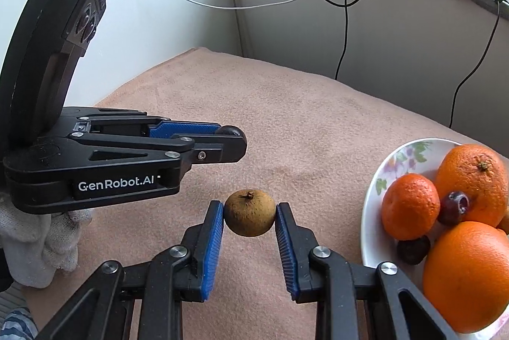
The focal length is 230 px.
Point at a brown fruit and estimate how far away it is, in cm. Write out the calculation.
Location: (250, 210)
Opposite edges: (223, 213), (275, 213)
Size in pixels = 275 − 223 = 52 px
True size ≈ 2.6 cm
Distance = focal length × true size / size in pixels = 230 × 2.6 / 52 = 11.5 cm
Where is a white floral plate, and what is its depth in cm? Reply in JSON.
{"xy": [421, 156], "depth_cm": 15.1}
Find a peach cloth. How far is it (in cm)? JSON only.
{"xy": [320, 138], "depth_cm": 21.6}
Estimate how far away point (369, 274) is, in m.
0.065
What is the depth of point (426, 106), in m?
0.311
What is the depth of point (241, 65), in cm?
34.5
